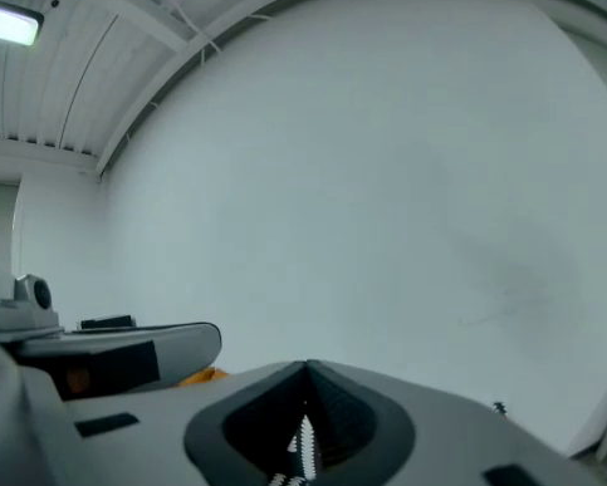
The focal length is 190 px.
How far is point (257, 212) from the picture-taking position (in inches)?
27.45

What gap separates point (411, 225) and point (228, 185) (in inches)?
28.00

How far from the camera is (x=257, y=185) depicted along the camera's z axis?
2.334 ft

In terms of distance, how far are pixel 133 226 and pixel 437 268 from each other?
1809 millimetres

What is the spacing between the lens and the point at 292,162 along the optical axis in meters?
0.66

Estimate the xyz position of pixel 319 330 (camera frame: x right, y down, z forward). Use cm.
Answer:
(5.2, 27.8, 56.0)

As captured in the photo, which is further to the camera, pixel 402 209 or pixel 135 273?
pixel 135 273

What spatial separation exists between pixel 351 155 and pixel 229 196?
50.4cm

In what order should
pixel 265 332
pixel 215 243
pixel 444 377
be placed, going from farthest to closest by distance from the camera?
pixel 215 243 → pixel 265 332 → pixel 444 377

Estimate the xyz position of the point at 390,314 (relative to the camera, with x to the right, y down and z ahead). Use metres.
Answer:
(0.247, 0.199, 0.484)

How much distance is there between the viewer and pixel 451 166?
452mm

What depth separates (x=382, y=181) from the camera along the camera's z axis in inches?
20.84

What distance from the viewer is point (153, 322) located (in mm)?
977

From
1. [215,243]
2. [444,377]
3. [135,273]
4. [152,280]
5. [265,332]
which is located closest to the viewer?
[444,377]

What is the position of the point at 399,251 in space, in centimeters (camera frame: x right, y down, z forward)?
(26.5, 2.1, 49.4)

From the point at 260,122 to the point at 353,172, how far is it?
482mm

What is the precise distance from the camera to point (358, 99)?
0.58m

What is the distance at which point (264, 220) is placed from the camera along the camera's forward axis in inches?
26.78

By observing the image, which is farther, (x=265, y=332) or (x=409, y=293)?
(x=265, y=332)

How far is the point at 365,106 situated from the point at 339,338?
773 millimetres

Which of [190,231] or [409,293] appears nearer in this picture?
[409,293]

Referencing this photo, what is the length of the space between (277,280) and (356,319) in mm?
290

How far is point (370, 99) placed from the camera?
566 millimetres
